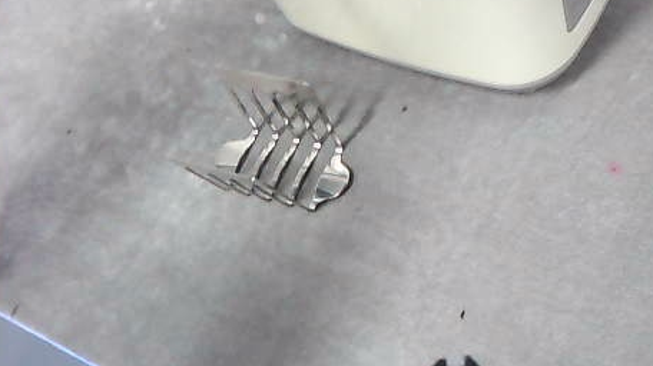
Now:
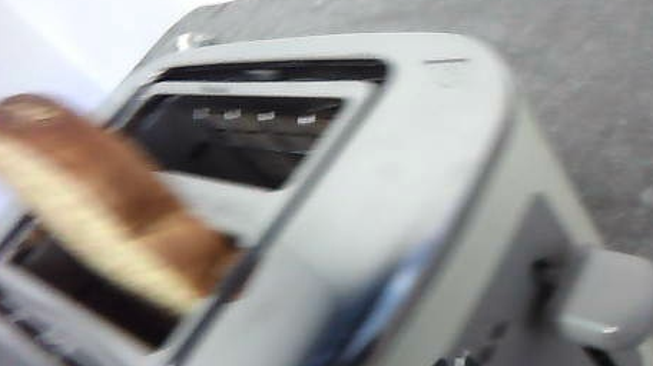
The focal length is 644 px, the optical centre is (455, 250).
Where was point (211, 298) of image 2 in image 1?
out of view
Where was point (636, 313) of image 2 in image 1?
out of view
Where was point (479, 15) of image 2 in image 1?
out of view
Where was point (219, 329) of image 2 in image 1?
out of view
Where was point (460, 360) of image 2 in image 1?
on the gripper
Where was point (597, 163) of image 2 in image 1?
out of view
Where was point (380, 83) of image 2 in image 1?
out of view
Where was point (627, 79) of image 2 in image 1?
out of view
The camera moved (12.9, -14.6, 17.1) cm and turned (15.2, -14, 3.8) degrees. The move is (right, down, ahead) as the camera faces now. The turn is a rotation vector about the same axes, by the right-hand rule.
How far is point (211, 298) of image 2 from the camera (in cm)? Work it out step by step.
Same point in image 1: out of view, so can't triangulate
Depth ~ 17.1 cm
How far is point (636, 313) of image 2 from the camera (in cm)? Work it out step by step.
Same point in image 1: out of view, so can't triangulate
Depth ~ 16.4 cm
